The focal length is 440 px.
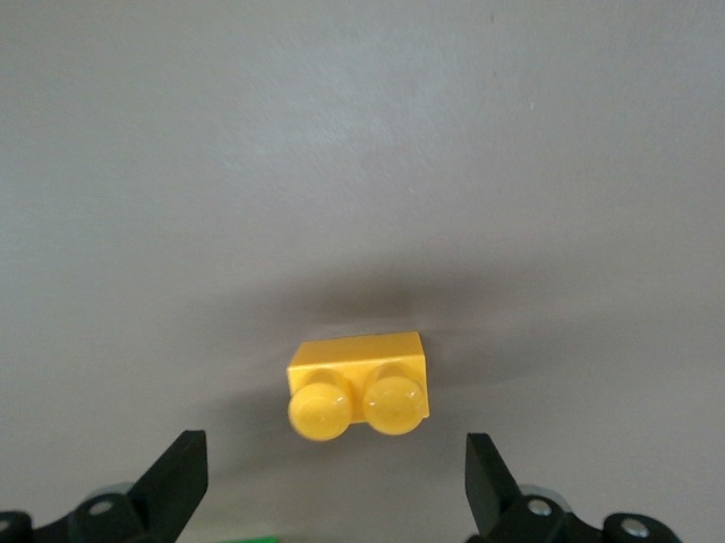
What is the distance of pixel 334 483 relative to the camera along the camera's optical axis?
0.24 meters

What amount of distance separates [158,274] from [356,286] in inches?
4.02

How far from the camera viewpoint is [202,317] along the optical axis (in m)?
0.23

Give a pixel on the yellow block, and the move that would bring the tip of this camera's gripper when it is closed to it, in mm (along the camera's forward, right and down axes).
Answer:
(358, 379), offset (31, 7, -16)

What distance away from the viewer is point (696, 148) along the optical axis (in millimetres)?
212

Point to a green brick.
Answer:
[256,542]

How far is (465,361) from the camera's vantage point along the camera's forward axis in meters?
0.23

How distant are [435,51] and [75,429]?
0.898 feet

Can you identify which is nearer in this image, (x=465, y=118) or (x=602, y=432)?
(x=465, y=118)

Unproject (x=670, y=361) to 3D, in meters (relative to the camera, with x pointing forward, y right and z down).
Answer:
(0.231, 0.161, 0.045)

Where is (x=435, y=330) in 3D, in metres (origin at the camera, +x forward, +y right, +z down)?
(0.229, 0.036, 0.028)

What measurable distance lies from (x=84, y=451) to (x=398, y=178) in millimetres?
228

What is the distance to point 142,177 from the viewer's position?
0.22m

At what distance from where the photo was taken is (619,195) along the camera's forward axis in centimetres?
21.6

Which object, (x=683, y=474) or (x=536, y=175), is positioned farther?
(x=683, y=474)

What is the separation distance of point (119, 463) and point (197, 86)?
0.21m

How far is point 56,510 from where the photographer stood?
0.25m

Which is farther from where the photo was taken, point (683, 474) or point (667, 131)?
point (683, 474)

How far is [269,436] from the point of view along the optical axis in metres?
0.24
